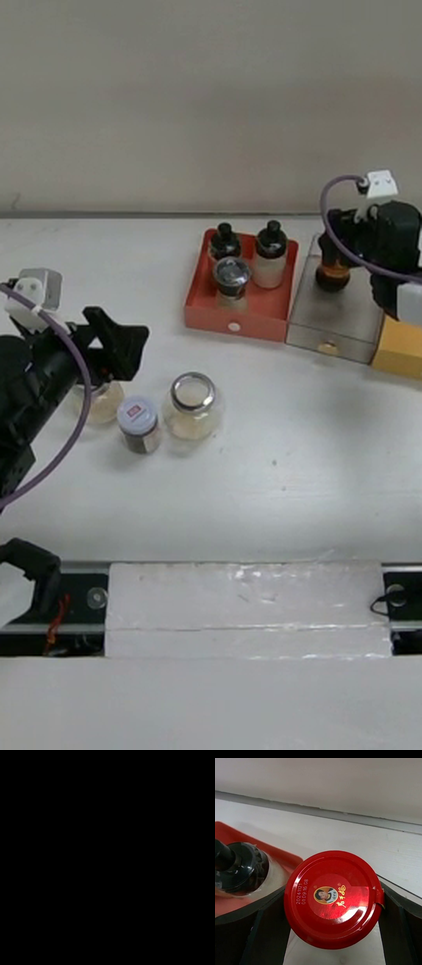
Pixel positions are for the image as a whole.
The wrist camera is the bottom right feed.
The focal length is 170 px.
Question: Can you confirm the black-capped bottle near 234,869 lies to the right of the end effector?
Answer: No

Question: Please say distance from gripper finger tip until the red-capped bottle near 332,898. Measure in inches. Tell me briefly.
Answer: 1.7 inches from the fingertips.

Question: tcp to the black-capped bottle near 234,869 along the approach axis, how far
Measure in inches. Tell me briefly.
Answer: The black-capped bottle near 234,869 is 0.8 inches ahead.

